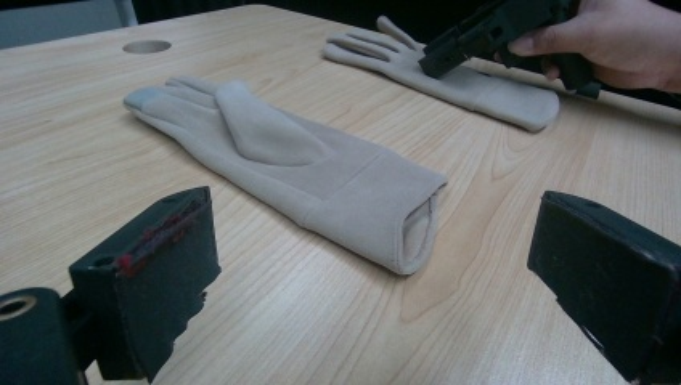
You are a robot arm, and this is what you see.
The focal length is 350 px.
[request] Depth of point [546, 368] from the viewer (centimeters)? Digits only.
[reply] 13.4
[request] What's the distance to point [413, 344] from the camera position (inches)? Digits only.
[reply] 5.5
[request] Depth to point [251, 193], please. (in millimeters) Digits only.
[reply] 203
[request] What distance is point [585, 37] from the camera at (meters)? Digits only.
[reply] 0.277
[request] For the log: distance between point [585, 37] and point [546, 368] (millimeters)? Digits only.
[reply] 267
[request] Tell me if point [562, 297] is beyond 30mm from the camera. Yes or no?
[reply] Yes.
